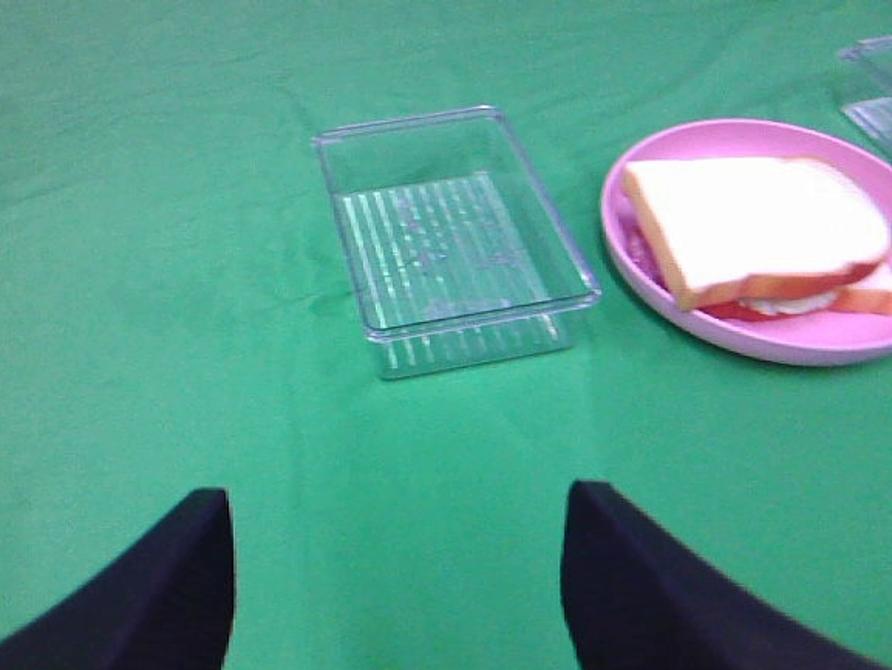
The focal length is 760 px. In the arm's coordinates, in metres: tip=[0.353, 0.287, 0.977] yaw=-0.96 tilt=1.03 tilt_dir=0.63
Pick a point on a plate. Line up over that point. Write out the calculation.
Plate: at (821, 339)
Spot straight below the gripper: below the image
Gap right in the image ≈ 0.246 m
Gap up in the image ≈ 0.228 m
Image right, in the arm's axes = (cos(yaw), sin(yaw)) = (cos(-0.96), sin(-0.96)) = (0.574, -0.819)
Image up, in the arm's axes = (-sin(yaw), cos(yaw)) = (0.819, 0.574)
Move = gap right × image right + gap up × image up = 0.246 × (0.574, -0.819) + 0.228 × (0.819, 0.574) = (0.328, -0.071) m
Goal = tip + move = (0.353, 0.287) + (0.328, -0.071) = (0.681, 0.216) m
Distance to move = √(0.328² + (-0.071)²) = 0.336 m
Lined up to begin with (within 0.02 m)? 0.336 ≥ 0.02, so no
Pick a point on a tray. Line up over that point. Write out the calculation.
Tray: at (467, 266)
Spot straight below the gripper: below the image
Gap right in the image ≈ 0.046 m
Gap up in the image ≈ 0.297 m
Image right, in the arm's axes = (cos(yaw), sin(yaw)) = (cos(-0.96), sin(-0.96)) = (0.574, -0.819)
Image up, in the arm's axes = (-sin(yaw), cos(yaw)) = (0.819, 0.574)
Move = gap right × image right + gap up × image up = 0.046 × (0.574, -0.819) + 0.297 × (0.819, 0.574) = (0.270, 0.133) m
Goal = tip + move = (0.353, 0.287) + (0.270, 0.133) = (0.623, 0.420) m
Distance to move = √(0.270² + 0.133²) = 0.301 m
Lined up to begin with (within 0.02 m)? 0.301 ≥ 0.02, so no
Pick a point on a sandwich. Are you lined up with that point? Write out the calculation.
Sandwich: at (756, 239)
Spot straight below the gripper: below the image
Gap right in the image ≈ 0.209 m
Gap up in the image ≈ 0.275 m
Image right, in the arm's axes = (cos(yaw), sin(yaw)) = (cos(-0.96), sin(-0.96)) = (0.574, -0.819)
Image up, in the arm's axes = (-sin(yaw), cos(yaw)) = (0.819, 0.574)
Move = gap right × image right + gap up × image up = 0.209 × (0.574, -0.819) + 0.275 × (0.819, 0.574) = (0.345, -0.013) m
Goal = tip + move = (0.353, 0.287) + (0.345, -0.013) = (0.698, 0.274) m
Distance to move = √(0.345² + (-0.013)²) = 0.345 m
Lined up (within 0.02 m)? 0.345 ≥ 0.02, so no
